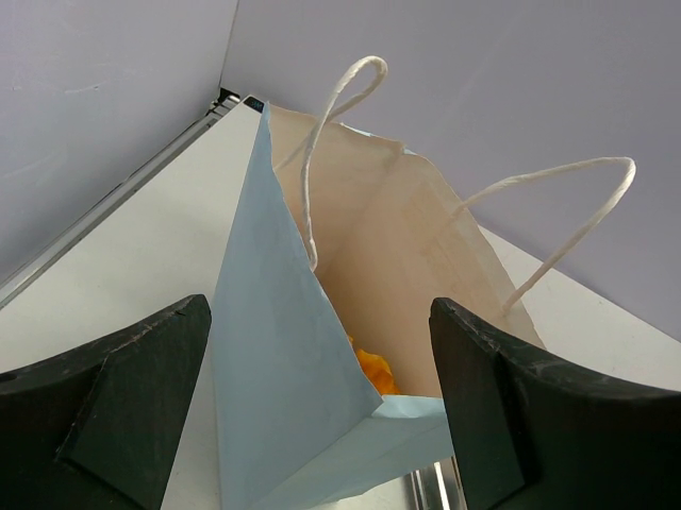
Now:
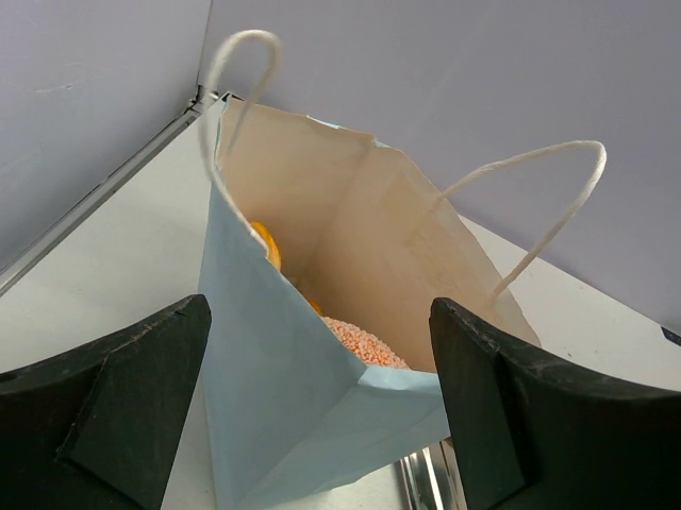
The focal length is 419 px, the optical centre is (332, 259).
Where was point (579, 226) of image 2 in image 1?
[599, 240]
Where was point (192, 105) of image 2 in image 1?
[213, 108]
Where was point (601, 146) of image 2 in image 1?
[631, 161]
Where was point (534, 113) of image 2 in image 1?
[557, 124]
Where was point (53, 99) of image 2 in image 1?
[82, 99]
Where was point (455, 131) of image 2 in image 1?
[476, 140]
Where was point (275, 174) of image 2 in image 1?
[297, 180]
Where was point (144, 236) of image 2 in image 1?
[163, 236]
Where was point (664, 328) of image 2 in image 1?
out of view
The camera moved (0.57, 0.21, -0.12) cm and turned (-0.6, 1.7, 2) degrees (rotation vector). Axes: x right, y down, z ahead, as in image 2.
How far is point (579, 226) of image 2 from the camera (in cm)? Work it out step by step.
Same point in image 1: (599, 240)
Lens distortion: small
Corrected for the turn = (599, 240) rotated by (0.6, -1.7, -2) degrees = (581, 227)
Shift in x = 581 - 579 = 2 px, too small to triangulate
Estimated depth ≈ 77.6 cm
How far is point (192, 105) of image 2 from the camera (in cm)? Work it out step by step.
Same point in image 1: (213, 108)
Lens distortion: small
Corrected for the turn = (213, 108) rotated by (0.6, -1.7, -2) degrees = (194, 106)
Shift in x = 194 - 192 = 2 px, too small to triangulate
Estimated depth ≈ 72.4 cm
